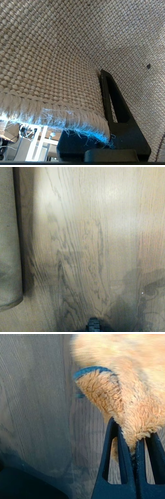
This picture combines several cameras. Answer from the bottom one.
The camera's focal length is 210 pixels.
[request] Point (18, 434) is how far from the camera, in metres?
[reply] About 0.506 metres from the camera.
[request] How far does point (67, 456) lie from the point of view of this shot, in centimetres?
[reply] I'd estimate 51.2 centimetres.
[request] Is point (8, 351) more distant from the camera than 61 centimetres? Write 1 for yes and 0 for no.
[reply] 0
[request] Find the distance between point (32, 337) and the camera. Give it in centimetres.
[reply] Point (32, 337) sits about 40.2 centimetres away.
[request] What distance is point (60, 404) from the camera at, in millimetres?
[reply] Its depth is about 453 millimetres.
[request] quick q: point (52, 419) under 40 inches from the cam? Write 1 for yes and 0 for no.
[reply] 1
